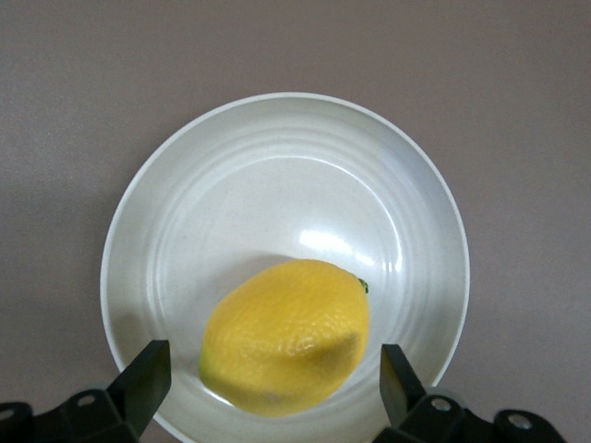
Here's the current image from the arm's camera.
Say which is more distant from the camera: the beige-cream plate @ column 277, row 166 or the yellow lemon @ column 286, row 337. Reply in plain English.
The beige-cream plate sits farther back.
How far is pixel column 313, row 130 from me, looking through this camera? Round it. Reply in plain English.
It's about 0.20 m away.
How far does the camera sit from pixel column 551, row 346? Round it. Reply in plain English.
0.25 m or so.
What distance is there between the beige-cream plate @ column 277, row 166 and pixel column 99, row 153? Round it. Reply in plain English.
Approximately 0.10 m.
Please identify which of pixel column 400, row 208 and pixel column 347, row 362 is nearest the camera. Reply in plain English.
Pretty sure it's pixel column 347, row 362.
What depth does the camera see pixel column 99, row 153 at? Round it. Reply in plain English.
That's 0.19 m.
